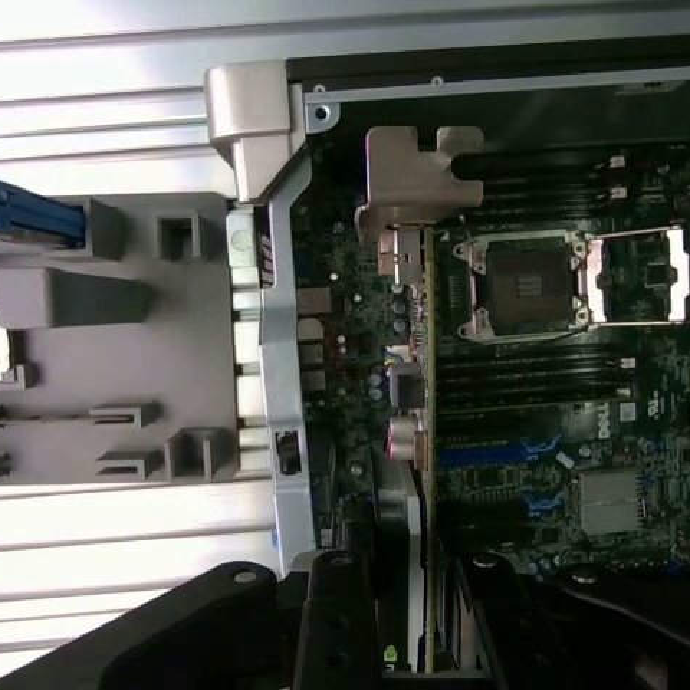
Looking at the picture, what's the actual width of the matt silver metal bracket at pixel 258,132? 4.1cm
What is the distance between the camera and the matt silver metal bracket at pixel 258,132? 23.8cm
